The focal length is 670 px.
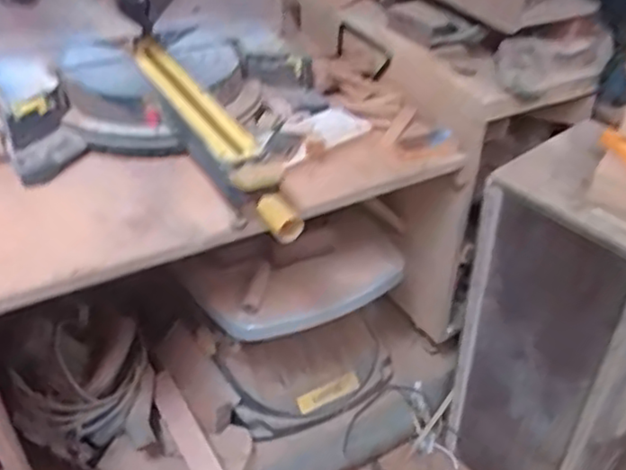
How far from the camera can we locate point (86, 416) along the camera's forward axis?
1.215 m

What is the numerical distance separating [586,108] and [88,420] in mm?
1069

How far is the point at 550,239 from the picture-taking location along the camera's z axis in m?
1.017

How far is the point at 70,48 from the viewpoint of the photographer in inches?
45.59

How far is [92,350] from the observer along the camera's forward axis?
4.247ft

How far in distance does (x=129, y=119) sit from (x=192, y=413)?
22.68 inches

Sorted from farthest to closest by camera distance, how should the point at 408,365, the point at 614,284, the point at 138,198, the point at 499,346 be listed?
the point at 408,365
the point at 499,346
the point at 138,198
the point at 614,284

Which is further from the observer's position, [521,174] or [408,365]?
[408,365]

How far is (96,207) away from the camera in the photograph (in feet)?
3.347

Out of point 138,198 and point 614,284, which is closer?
point 614,284

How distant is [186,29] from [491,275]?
0.681 m

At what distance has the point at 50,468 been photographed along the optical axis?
1.241 m

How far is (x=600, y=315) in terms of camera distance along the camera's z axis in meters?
0.977

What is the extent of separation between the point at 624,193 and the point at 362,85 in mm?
522

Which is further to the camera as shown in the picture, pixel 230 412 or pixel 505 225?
pixel 230 412

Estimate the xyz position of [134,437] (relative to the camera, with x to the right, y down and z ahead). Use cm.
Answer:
(-32.0, 36.7, 121.7)

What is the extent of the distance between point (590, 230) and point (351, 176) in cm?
38.4

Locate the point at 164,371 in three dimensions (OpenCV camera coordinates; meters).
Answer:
(-0.299, 0.279, 1.374)

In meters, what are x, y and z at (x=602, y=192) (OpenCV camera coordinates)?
(0.450, -0.067, 1.006)

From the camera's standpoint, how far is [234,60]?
119.8cm

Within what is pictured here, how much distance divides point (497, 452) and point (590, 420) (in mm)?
336

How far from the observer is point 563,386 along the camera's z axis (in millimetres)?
1118

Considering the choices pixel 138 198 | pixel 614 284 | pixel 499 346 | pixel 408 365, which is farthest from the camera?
pixel 408 365
